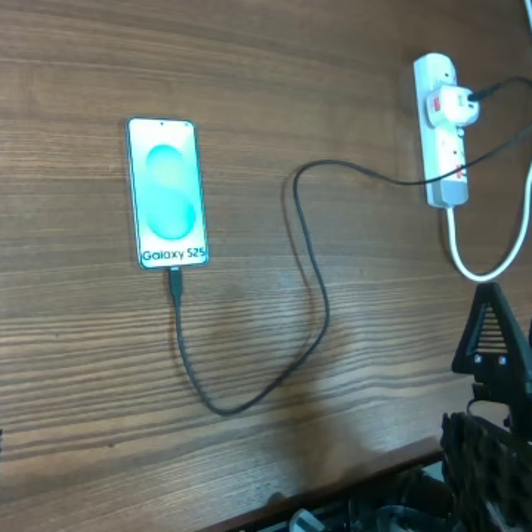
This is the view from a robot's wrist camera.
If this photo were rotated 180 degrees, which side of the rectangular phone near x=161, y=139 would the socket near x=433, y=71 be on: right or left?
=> left
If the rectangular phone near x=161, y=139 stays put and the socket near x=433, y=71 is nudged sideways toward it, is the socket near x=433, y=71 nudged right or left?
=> left
